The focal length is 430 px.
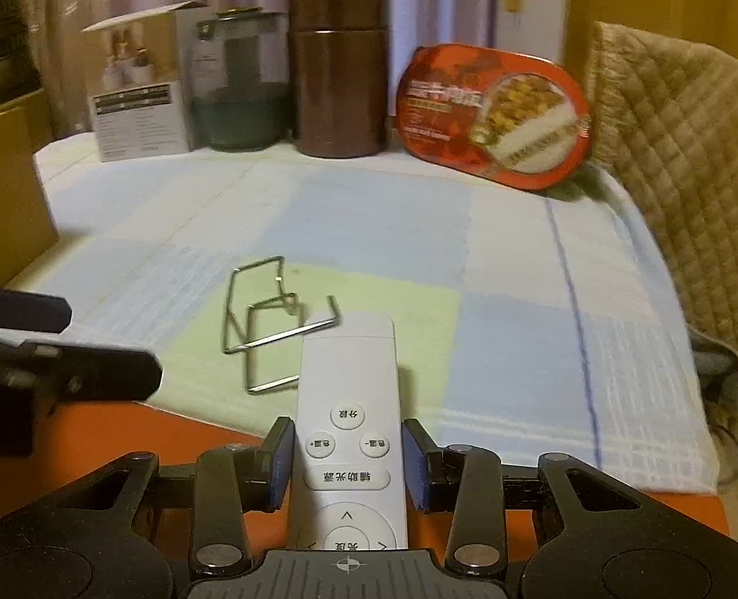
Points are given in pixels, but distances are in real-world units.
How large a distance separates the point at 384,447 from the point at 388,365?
33mm

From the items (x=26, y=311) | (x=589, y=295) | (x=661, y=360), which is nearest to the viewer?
(x=26, y=311)

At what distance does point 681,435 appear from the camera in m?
0.18

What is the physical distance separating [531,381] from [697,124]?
0.43 m

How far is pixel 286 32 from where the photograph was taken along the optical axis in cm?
41.3

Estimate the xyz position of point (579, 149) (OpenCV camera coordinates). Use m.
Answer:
(0.190, -0.136, 0.349)

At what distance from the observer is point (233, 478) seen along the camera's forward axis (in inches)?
3.07

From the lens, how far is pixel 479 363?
8.63 inches

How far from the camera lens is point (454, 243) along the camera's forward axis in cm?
31.5

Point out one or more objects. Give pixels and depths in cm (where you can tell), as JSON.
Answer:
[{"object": "checked tablecloth", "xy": [496, 328], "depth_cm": 24.2}, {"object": "white remote", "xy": [349, 364], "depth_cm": 15.6}, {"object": "bent wire rack", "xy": [261, 328]}]

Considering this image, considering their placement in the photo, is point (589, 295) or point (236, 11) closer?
point (589, 295)

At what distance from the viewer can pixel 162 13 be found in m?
0.37

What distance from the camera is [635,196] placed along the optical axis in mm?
434

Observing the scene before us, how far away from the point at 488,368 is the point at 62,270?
1.025ft

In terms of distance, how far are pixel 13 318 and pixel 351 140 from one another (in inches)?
14.50

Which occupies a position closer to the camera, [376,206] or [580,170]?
[376,206]

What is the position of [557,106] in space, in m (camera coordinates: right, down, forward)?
(0.172, -0.178, 0.349)

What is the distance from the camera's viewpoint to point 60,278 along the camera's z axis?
27.6cm
